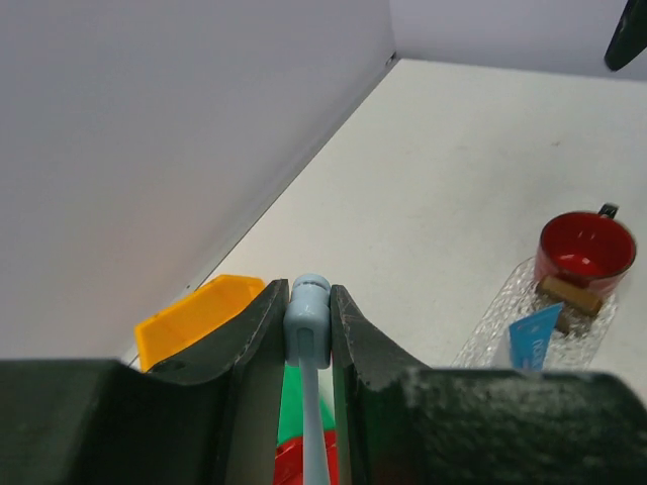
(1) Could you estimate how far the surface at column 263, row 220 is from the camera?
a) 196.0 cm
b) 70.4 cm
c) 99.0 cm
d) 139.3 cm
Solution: b
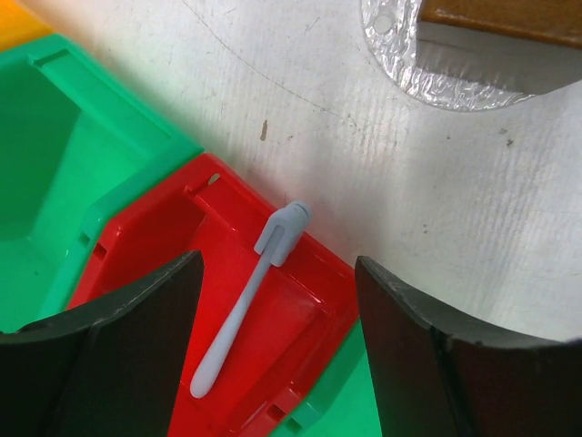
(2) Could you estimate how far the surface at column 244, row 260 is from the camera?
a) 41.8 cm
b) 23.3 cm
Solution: b
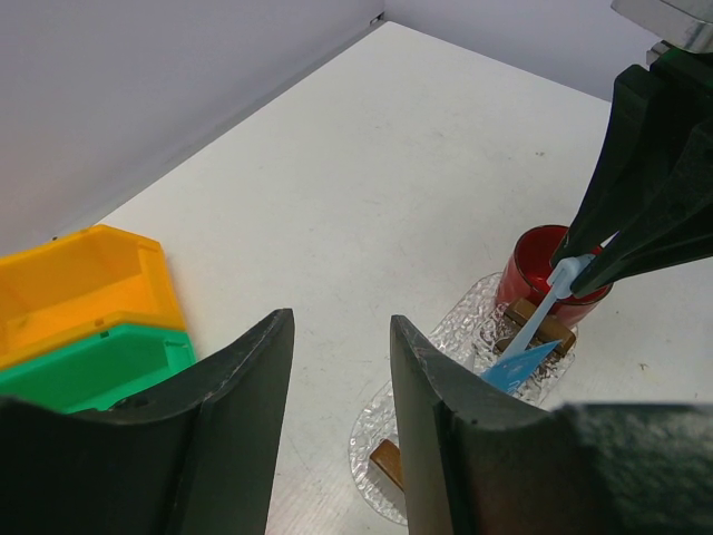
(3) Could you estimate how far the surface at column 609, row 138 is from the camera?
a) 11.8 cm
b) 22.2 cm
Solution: b
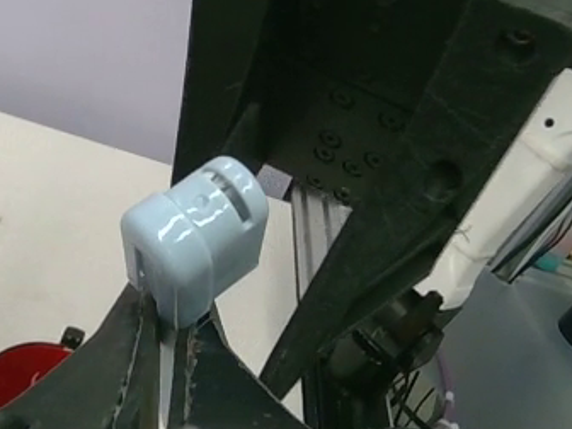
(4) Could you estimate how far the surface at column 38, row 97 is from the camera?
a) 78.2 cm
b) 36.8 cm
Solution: a
